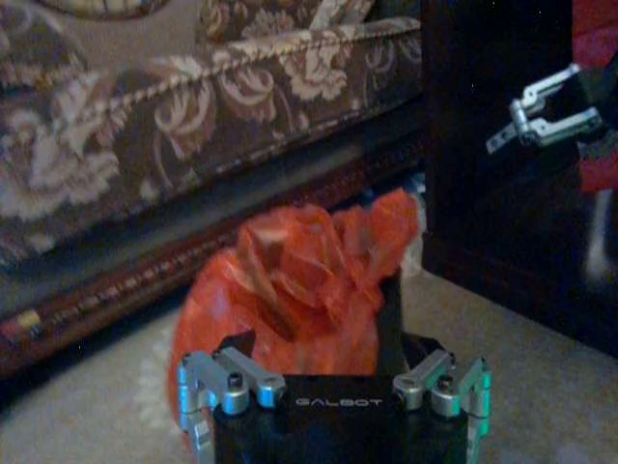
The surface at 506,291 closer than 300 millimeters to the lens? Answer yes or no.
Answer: no
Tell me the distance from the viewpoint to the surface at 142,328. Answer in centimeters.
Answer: 82.9 centimeters
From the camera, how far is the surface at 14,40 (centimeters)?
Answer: 62.0 centimeters
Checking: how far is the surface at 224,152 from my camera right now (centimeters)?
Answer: 72.2 centimeters
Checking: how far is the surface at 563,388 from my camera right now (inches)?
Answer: 19.0 inches
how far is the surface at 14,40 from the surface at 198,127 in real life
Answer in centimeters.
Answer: 36.1 centimeters
